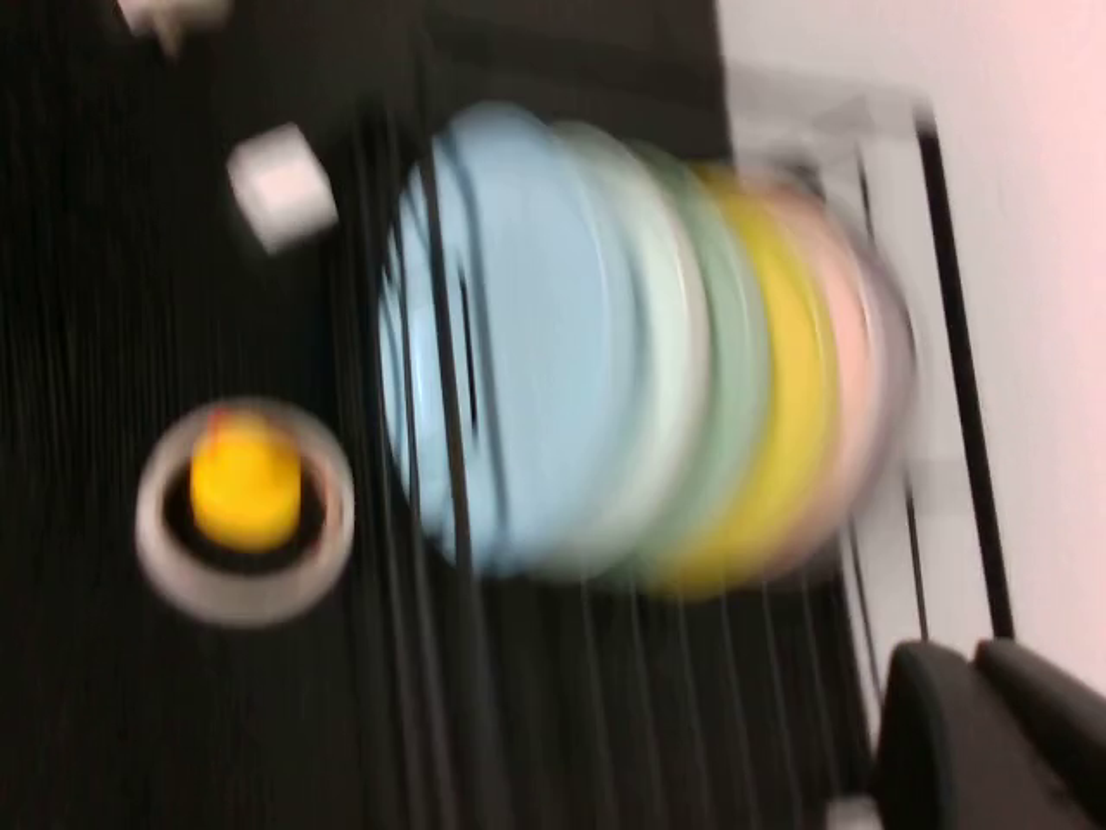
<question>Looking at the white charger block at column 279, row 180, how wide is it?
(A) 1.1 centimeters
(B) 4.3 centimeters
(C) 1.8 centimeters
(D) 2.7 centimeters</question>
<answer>B</answer>
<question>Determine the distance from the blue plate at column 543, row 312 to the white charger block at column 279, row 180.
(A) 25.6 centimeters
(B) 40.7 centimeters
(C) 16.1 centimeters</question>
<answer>C</answer>
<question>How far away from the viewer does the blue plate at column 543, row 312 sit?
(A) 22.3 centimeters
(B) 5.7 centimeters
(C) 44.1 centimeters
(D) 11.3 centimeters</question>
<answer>C</answer>
